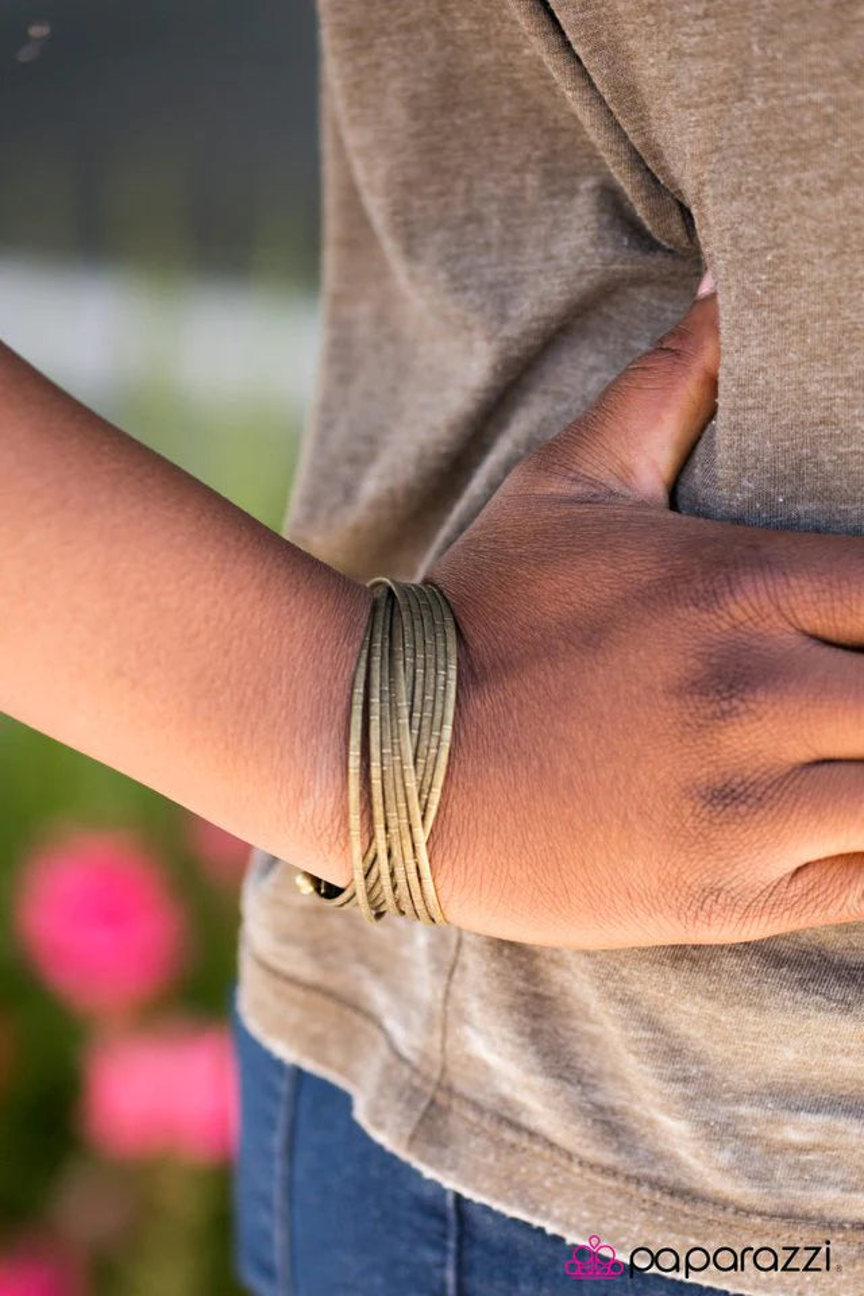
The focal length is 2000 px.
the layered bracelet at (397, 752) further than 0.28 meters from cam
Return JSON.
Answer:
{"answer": true}
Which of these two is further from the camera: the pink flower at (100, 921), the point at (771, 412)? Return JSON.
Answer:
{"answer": "pink flower at (100, 921)"}
